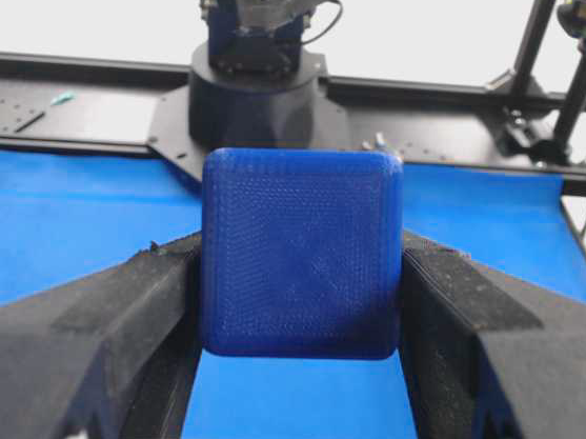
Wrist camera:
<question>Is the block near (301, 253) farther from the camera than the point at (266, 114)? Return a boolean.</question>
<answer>False</answer>
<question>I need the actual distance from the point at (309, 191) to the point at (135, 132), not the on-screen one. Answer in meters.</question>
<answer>0.611 meters</answer>
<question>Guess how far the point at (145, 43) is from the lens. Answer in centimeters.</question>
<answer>83.5 centimeters</answer>
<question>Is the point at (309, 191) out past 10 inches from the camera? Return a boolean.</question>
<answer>False</answer>
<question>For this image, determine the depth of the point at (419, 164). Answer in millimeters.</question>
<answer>662 millimeters</answer>
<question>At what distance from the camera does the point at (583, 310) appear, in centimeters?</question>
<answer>10.0 centimeters</answer>
